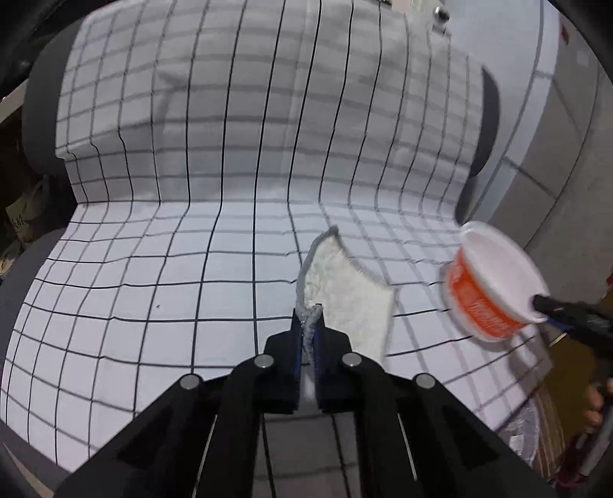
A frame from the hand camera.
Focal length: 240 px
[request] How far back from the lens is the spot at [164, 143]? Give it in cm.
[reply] Its depth is about 22.8 cm.
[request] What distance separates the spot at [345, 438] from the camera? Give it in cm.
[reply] 11.9 cm or so.
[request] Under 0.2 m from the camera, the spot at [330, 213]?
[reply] No
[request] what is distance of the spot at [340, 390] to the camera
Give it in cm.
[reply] Its depth is about 6.7 cm.
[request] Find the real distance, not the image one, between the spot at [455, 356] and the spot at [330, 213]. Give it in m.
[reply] approx 0.239 m
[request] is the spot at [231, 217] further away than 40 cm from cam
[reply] No
